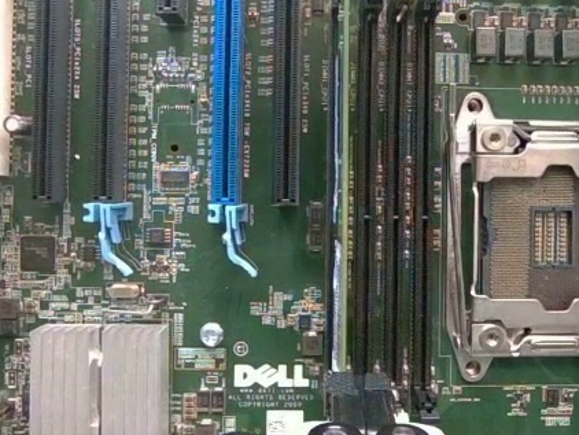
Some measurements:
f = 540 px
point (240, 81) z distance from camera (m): 0.19
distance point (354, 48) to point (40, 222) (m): 0.13
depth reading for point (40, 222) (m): 0.20
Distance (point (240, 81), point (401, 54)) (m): 0.06
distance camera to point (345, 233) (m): 0.19
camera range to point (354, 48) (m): 0.19
